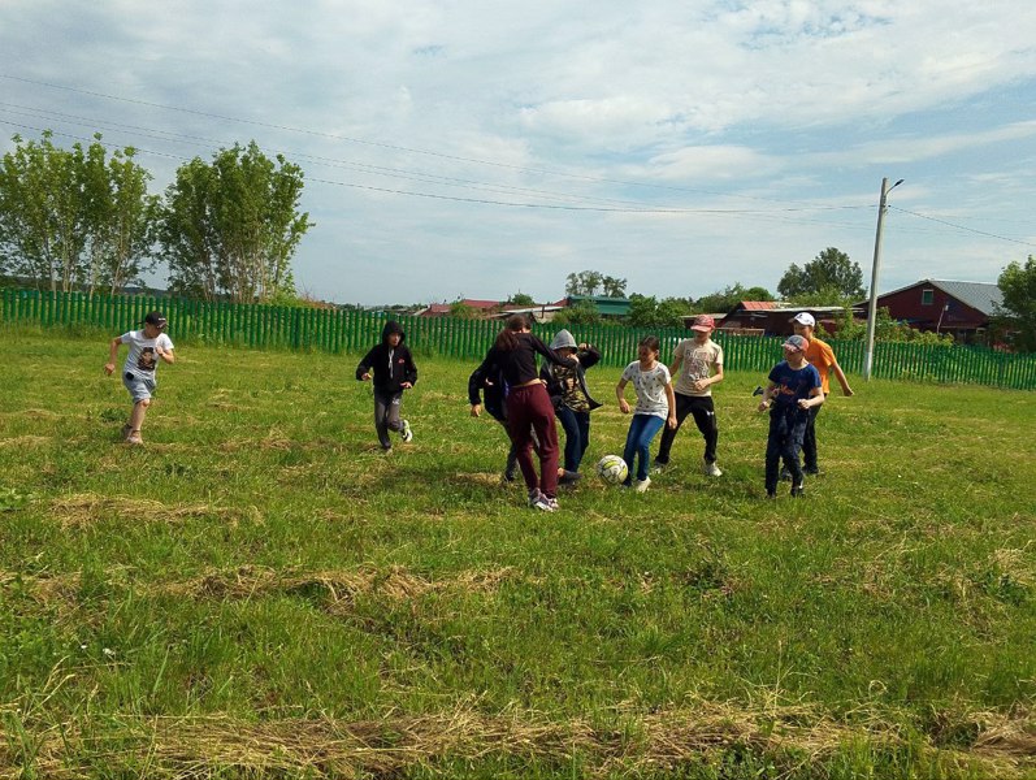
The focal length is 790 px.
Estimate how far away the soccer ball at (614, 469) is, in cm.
785.2
